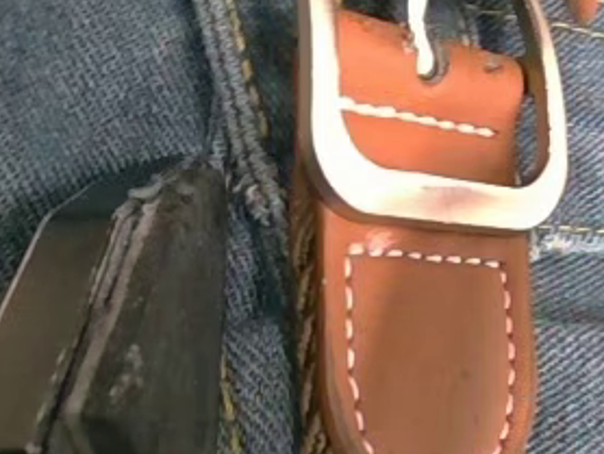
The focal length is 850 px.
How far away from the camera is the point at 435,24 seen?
0.114 meters

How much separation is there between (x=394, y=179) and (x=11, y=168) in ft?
0.139

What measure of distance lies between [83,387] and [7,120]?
0.042m

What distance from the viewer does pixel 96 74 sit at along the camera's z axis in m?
0.099

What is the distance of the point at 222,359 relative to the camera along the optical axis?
99 mm

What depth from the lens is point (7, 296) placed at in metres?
0.069

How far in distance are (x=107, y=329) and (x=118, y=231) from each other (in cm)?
1.1

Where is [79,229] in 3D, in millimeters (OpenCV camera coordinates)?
(-19, 0, 75)

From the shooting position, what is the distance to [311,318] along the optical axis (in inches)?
3.86

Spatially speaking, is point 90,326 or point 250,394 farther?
point 250,394

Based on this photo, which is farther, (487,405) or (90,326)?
(487,405)

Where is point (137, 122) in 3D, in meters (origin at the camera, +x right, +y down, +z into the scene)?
(-0.019, -0.012, 0.100)

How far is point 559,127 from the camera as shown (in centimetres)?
11.5

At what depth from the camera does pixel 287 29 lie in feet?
0.352

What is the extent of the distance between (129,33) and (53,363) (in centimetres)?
4.9

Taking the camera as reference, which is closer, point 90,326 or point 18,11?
point 90,326

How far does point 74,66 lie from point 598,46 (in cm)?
8.3

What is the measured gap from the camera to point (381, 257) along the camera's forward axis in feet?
0.328

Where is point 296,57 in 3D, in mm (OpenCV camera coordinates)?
(-1, -20, 101)

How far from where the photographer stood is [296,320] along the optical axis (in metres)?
0.100

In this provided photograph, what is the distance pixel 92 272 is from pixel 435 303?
4.6 cm
